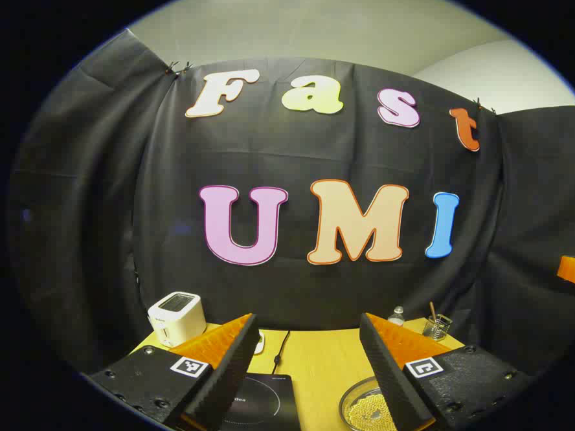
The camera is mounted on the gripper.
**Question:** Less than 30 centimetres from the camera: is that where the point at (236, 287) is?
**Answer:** No.

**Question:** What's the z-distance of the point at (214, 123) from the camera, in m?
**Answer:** 0.695 metres.

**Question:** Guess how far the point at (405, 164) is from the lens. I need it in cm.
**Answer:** Its depth is about 63.7 centimetres.

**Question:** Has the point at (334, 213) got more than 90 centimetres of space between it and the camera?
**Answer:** No.

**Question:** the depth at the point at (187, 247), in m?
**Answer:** The point at (187, 247) sits about 0.694 metres away.

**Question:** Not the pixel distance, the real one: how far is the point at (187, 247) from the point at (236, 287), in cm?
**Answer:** The distance is about 24.3 centimetres.

